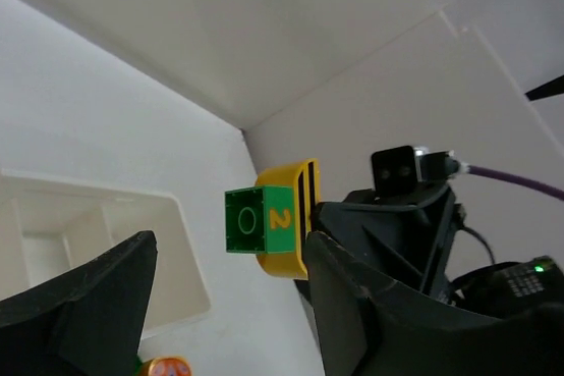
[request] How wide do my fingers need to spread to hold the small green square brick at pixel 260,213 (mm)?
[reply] 34 millimeters
